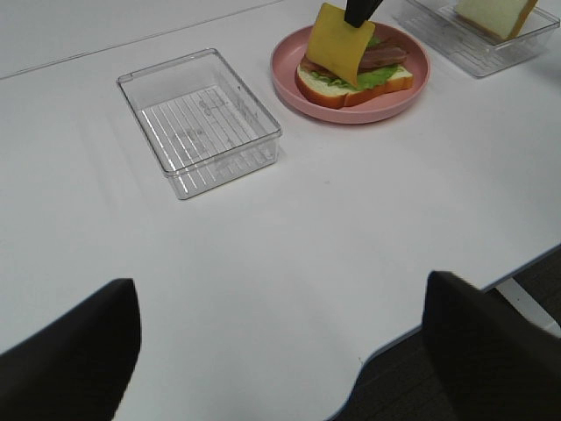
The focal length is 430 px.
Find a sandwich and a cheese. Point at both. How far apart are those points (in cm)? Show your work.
Sandwich: at (349, 66), depth ≈ 52.8 cm
Cheese: at (336, 44), depth ≈ 52.8 cm
Offset in the image plane ≈ 3.1 cm
Depth offset = 52.8 - 52.8 = 0.0 cm
Total distance = √(offset in the image plane² + depth offset²) = √(3.1² + 0.0²) = 3.1 cm
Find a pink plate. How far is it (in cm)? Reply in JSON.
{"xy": [289, 52], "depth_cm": 62.1}
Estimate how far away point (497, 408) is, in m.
0.086
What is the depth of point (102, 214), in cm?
45.5
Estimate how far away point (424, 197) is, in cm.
45.9
